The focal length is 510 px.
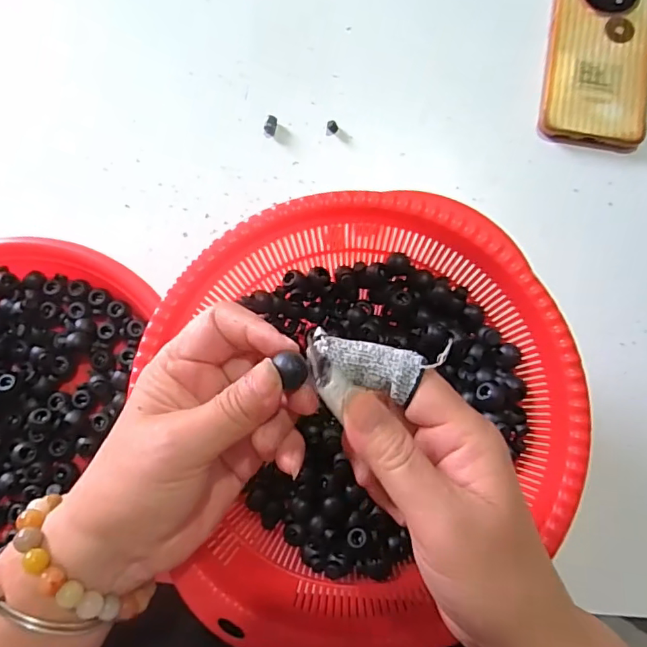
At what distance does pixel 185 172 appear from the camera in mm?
382

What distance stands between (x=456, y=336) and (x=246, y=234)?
0.136m

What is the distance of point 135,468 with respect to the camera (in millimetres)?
198

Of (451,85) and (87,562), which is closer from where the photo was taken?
(87,562)

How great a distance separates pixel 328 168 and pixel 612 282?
30.0cm

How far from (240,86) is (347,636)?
0.375m

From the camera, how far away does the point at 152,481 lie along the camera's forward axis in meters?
0.197

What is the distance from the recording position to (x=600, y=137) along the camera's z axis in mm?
372

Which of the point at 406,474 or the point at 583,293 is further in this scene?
the point at 583,293

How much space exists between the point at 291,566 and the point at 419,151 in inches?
11.92

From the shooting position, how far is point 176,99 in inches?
15.44

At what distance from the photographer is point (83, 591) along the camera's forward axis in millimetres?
211

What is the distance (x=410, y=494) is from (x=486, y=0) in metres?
0.400

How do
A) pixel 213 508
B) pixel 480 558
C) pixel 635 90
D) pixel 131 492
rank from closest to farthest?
1. pixel 480 558
2. pixel 131 492
3. pixel 213 508
4. pixel 635 90

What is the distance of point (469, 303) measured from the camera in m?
0.314

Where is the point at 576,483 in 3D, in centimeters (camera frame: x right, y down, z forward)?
(12.8, 8.1, 25.5)

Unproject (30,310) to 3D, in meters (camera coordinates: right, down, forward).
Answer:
(-0.200, -0.009, 0.348)

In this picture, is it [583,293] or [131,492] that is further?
[583,293]

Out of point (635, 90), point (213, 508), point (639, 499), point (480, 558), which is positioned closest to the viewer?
point (480, 558)

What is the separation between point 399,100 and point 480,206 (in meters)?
0.105

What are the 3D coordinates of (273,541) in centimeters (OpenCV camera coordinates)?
(-3.0, 13.2, 30.8)

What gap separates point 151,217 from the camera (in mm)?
377

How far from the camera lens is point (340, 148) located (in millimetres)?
384
